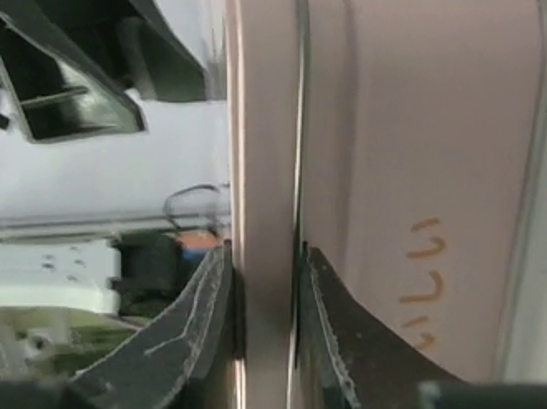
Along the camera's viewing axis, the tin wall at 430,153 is 14.3 centimetres out.
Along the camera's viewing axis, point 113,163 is 99.2 centimetres out.
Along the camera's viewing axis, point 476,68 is 13.6 centimetres out.
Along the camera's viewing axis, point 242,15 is 11.2 centimetres out.
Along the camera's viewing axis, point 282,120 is 11.7 centimetres out.
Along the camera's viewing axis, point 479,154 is 14.6 centimetres out.
